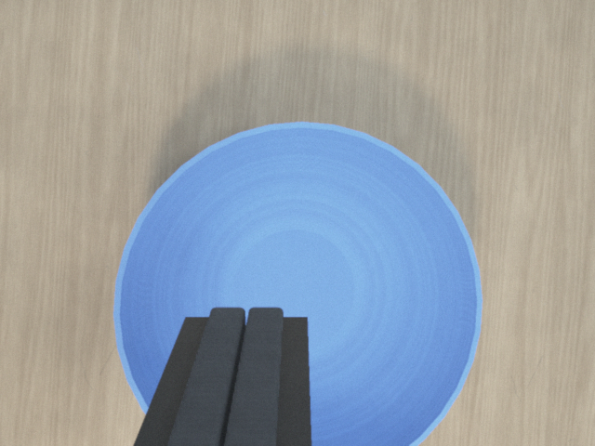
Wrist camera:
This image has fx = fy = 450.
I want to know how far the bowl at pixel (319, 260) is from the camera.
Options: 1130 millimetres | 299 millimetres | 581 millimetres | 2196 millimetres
299 millimetres
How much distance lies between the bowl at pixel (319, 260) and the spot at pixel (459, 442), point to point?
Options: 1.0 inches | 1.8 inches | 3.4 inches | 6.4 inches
6.4 inches
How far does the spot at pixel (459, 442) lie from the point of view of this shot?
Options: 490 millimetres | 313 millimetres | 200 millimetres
313 millimetres
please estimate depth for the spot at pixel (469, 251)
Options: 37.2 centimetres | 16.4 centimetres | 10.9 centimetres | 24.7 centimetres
24.7 centimetres
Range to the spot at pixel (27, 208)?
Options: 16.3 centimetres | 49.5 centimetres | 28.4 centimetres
28.4 centimetres
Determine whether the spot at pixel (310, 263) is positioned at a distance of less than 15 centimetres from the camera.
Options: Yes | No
No
